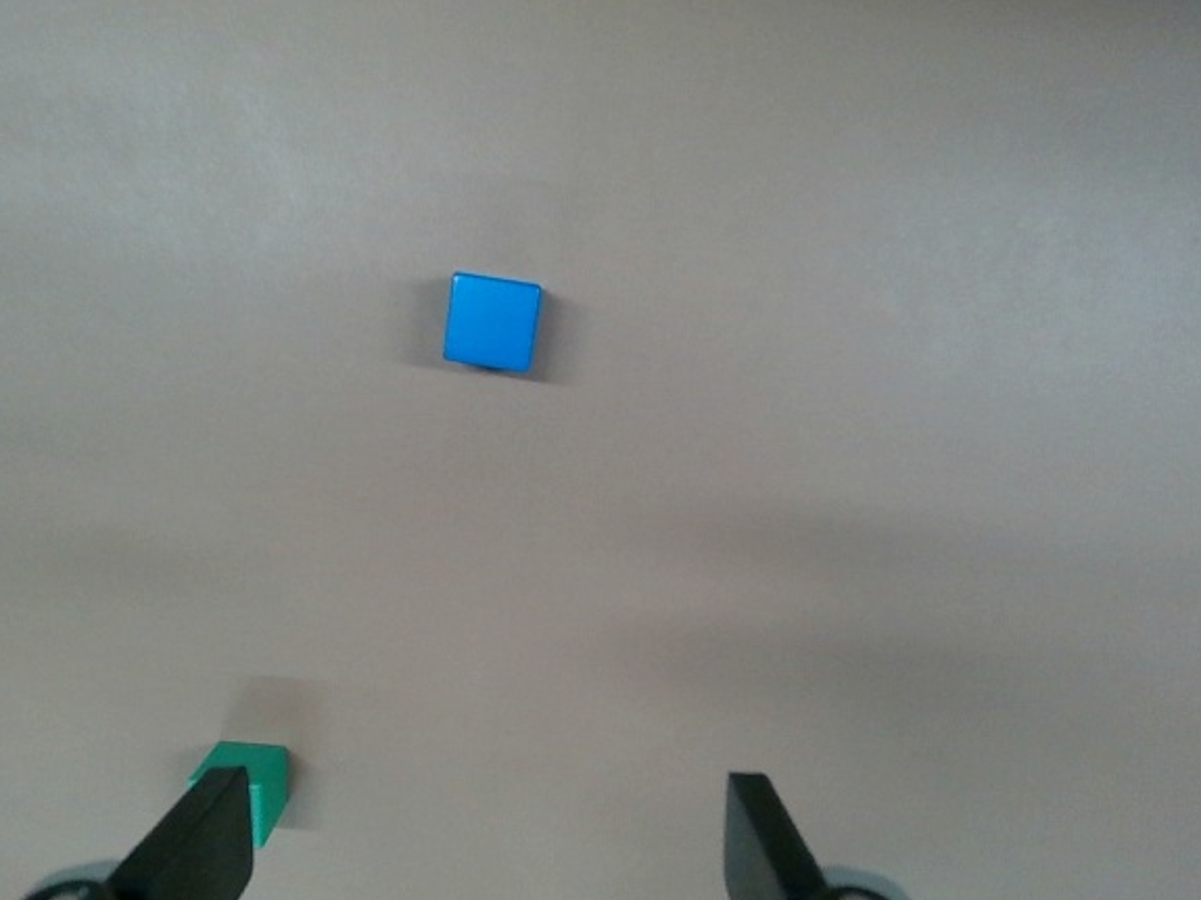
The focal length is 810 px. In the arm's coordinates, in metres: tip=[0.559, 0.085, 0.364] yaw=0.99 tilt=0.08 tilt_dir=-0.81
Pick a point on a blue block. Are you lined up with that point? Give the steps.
Blue block: at (491, 312)
Where the gripper would land: (538, 480)
Offset right in the image ≈ -0.024 m
Offset up in the image ≈ 0.105 m
Image right, in the arm's axes = (cos(yaw), sin(yaw)) = (cos(0.99), sin(0.99)) = (0.549, 0.836)
Image up, in the arm's axes = (-sin(yaw), cos(yaw)) = (-0.836, 0.549)
Move = offset right * image right + offset up * image up = -0.024 * (0.549, 0.836) + 0.105 * (-0.836, 0.549) = (-0.101, 0.038) m
New position = tip + move = (0.559, 0.085) + (-0.101, 0.038) = (0.458, 0.123) m
Distance to move = sqrt((-0.101)^2 + 0.038^2) = 0.108 m
Lined up (within 0.02 m)? 0.108 >= 0.02, so no
